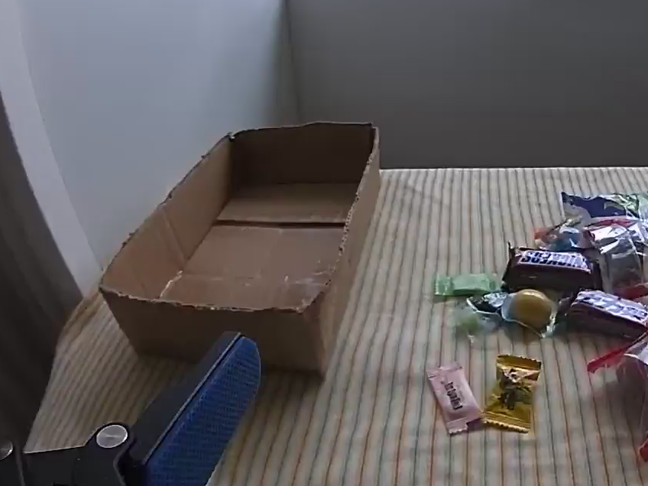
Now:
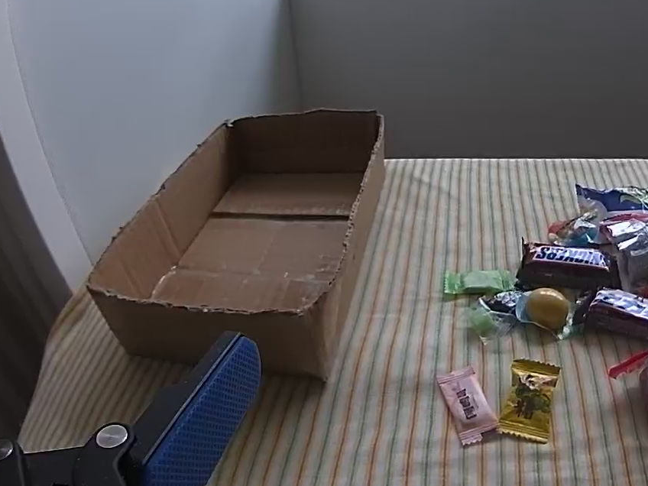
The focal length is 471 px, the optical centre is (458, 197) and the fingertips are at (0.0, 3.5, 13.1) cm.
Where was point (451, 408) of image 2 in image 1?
[439, 400]
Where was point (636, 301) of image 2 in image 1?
[616, 301]
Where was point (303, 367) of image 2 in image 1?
[302, 363]
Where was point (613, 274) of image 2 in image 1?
[594, 276]
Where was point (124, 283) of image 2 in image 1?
[133, 286]
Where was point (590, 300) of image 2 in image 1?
[571, 301]
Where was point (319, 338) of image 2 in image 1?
[316, 335]
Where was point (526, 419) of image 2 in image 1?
[509, 410]
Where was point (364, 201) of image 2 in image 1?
[359, 209]
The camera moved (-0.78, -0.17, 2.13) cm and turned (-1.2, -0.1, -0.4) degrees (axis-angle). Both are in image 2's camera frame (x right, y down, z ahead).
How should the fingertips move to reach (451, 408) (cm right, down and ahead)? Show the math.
Same point in image 1: (439, 400)
Lens distortion: noticeable, but triangulation still works here
With the camera's turn undone = (439, 400) rotated by (1.2, 0.1, 0.4) degrees = (439, 388)
Parallax in y = 388 - 408 = -20 px
Pixels from centre = 388 - 197 = 191 px
Depth = (focal length * move down - pixels from centre * move ahead) / parallax = (471 * (-0.17) - 191 * 2.13) / (-20) = (-80.07 - 406.83) / (-20) = -486.9 / (-20) = 24.3 cm
Right of the camera ~ -0.4 cm
Down from the camera ~ 11.7 cm
From the fingertips = (right, down, depth) - fingertips = (-0.4, 11.7, 24.3) - (0.0, 3.5, 13.1) = (-0.4, 8.2, 11.2) cm
If I closed now, would that point be between the fingertips? no
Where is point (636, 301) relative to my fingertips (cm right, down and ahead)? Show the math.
Same point in image 1: (616, 301)
Lens distortion: too large to triangulate
Estimated depth ~ 28.3 cm
Right of the camera ~ 11.5 cm
Down from the camera ~ 6.7 cm
From the fingertips = (right, down, depth) - fingertips = (11.5, 6.7, 28.3) - (0.0, 3.5, 13.1) = (11.5, 3.2, 15.2) cm
If I closed now, would that point be between the fingertips? no
